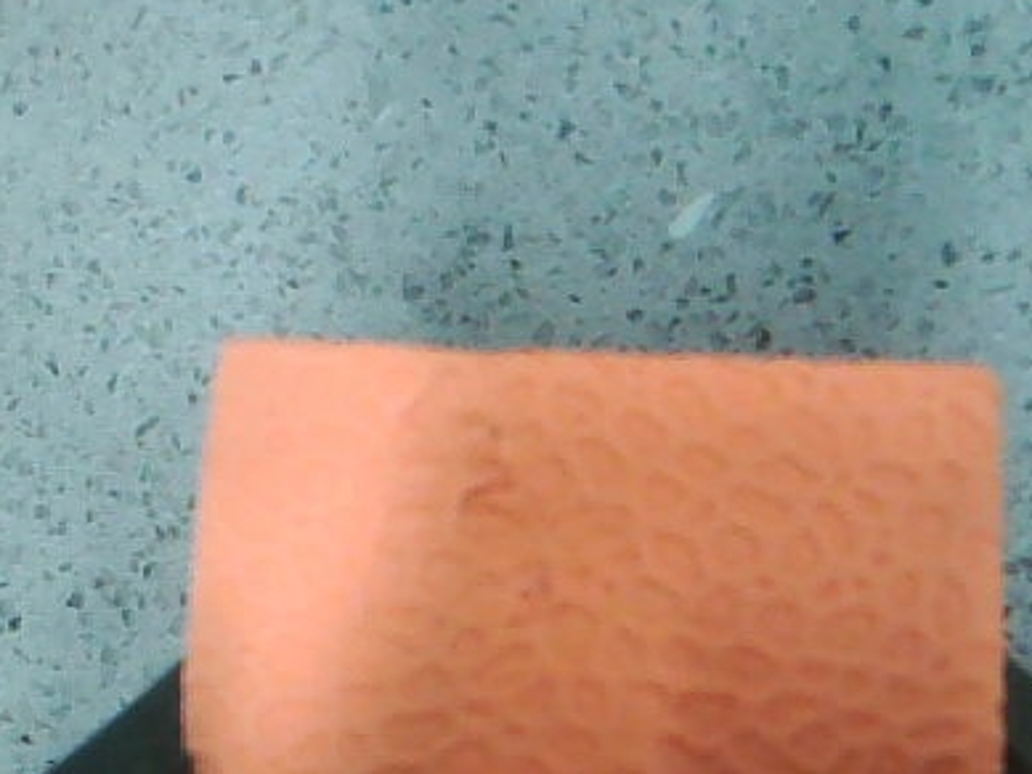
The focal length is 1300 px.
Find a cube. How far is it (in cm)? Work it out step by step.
Location: (600, 719)
Edge pixels: (184, 727), (1004, 727)
Apparent size = 1004 − 184 = 820 px
Actual size ≈ 5.6 cm
Depth = focal length × actual size ÷ apparent size = 1300 × 5.6 ÷ 820 = 8.9 cm
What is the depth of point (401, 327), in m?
0.173
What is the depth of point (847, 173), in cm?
16.1
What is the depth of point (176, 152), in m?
0.189
